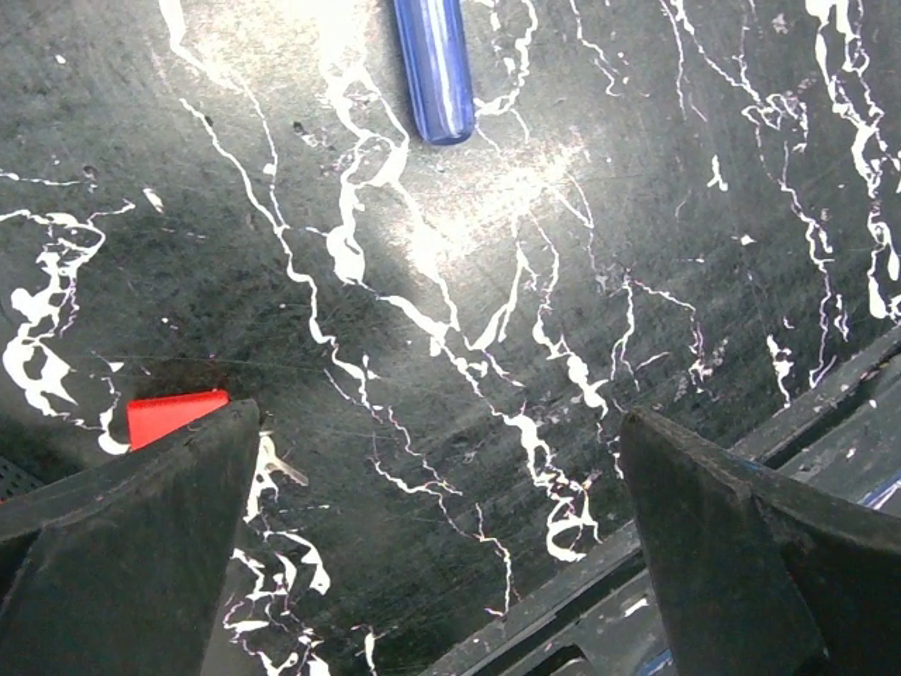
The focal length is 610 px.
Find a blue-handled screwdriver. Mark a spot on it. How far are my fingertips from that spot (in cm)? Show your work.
Where the fingertips would meet: pixel (436, 416), depth ≈ 14.9 cm
Blue-handled screwdriver: pixel (430, 28), depth ≈ 18.9 cm
Ahead = object depth - fingertip depth = 18.9 - 14.9 = 4.0 cm
Right of the fingertips ≈ -0.3 cm
Down from the fingertips ≈ -11.6 cm
Distance = sqrt(ahead^2 + right^2 + down^2) = sqrt(4.0^2 + (-0.3)^2 + (-11.6)^2) = 12.3 cm
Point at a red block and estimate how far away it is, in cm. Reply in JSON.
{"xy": [156, 416], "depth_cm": 18.9}
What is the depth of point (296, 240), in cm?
20.8
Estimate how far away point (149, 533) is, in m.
0.096
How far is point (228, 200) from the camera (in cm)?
19.8
